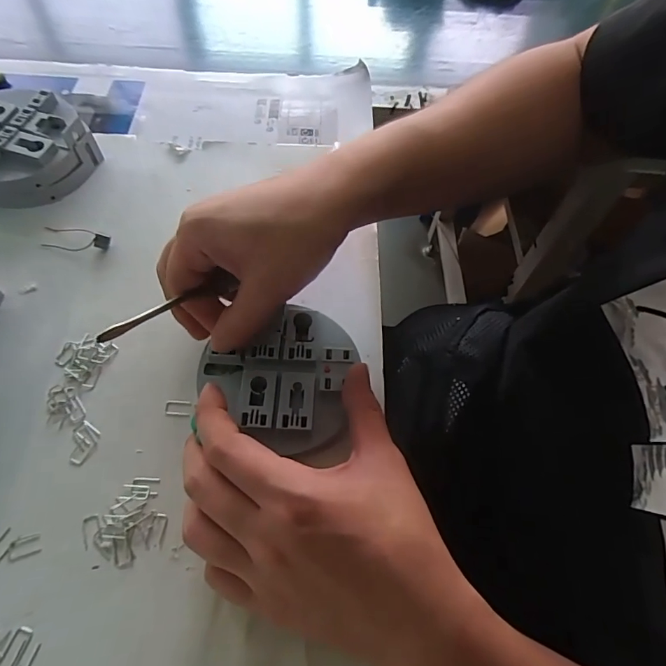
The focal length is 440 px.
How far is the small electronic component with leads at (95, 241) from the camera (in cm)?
33.5
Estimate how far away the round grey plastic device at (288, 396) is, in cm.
28.0
